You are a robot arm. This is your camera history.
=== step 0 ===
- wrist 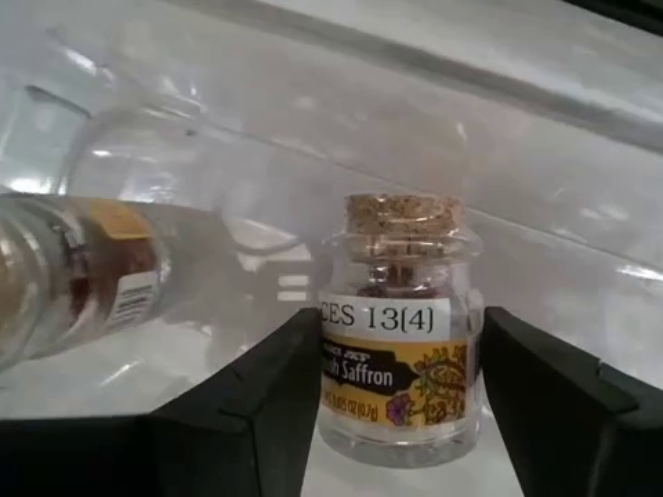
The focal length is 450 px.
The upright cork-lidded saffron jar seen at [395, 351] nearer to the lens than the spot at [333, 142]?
Yes
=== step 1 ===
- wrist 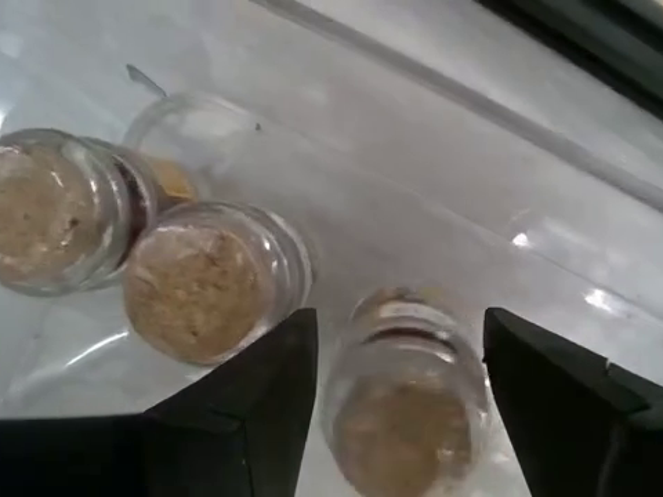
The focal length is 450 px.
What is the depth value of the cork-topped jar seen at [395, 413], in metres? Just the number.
0.085
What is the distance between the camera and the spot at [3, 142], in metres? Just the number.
0.100
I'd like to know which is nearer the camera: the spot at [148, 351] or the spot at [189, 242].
spot at [189, 242]
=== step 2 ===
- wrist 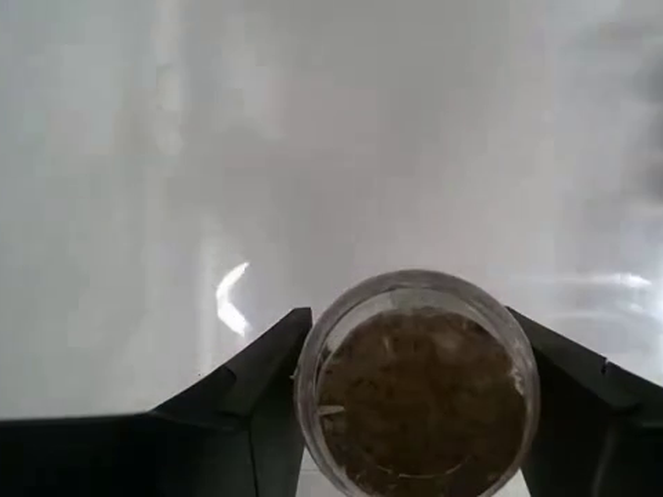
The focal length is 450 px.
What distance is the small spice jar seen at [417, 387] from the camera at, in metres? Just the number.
0.080
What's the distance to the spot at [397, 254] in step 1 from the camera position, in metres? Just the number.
0.159
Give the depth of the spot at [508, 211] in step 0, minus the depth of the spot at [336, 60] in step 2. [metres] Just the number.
-0.123
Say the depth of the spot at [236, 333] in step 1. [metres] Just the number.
0.098
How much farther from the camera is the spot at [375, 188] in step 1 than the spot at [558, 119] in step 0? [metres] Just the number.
0.032
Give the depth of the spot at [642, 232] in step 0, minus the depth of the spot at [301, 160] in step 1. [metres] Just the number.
-0.034
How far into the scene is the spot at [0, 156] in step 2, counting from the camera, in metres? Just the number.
0.235
